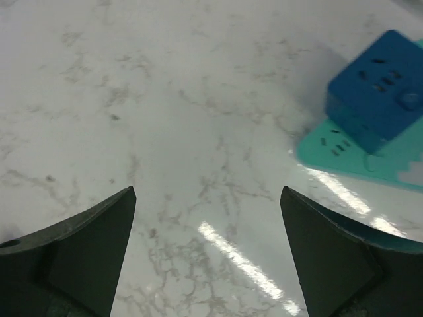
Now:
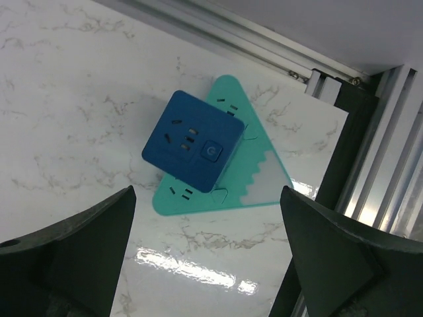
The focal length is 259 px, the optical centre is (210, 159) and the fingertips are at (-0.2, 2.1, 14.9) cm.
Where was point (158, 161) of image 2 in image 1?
[345, 94]
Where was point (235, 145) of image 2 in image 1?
out of view
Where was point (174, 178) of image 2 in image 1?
[330, 130]
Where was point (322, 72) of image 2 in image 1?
out of view
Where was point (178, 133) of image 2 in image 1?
[376, 73]
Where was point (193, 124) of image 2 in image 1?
[398, 67]
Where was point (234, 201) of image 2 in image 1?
[389, 173]
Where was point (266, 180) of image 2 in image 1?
out of view
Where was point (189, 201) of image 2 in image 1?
[337, 157]
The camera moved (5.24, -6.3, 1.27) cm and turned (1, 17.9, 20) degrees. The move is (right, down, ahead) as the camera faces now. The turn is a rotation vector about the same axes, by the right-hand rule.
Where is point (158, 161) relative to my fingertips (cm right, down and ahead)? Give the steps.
Match in image 1: (345, 94)
Lens distortion: small
Without the rotation = (345, 94) rotated by (-1, -17.9, -20) degrees = (229, 79)
Shift in y = 79 - 161 = -82 px
Pixels from centre = 79 - 159 = -80 px
Depth = (focal length · move down - pixels from centre · move ahead) / shift = (259 · (-6.3) - (-80) · 1.27) / (-82) = (-1631.7 - (-101.6)) / (-82) = -1530.1 / (-82) = 18.7 cm
Right of the camera = (x - centre x) · depth / focal length = (158 - 210) · 18.7 / 259 = -3.8 cm
Down from the camera = (y - centre y) · depth / focal length = (161 - 159) · 18.7 / 259 = 0.1 cm
Offset = (right, down, depth) - fingertips = (-3.8, 0.1, 18.7) - (-0.2, 2.1, 14.9) = (-3.6, -2.0, 3.8) cm
Between the fingers? no
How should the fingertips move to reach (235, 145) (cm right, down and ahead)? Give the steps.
Match in image 1: out of view, so can't triangulate
Depth by eye ≈ 18.5 cm
Right of the camera = (x - centre x) · depth / focal length = (235 - 210) · 18.5 / 259 = 1.8 cm
Down from the camera = (y - centre y) · depth / focal length = (145 - 159) · 18.5 / 259 = -1.0 cm
Offset = (right, down, depth) - fingertips = (1.8, -1.0, 18.5) - (-0.2, 2.1, 14.9) = (2.0, -3.1, 3.6) cm
Between the fingers? no
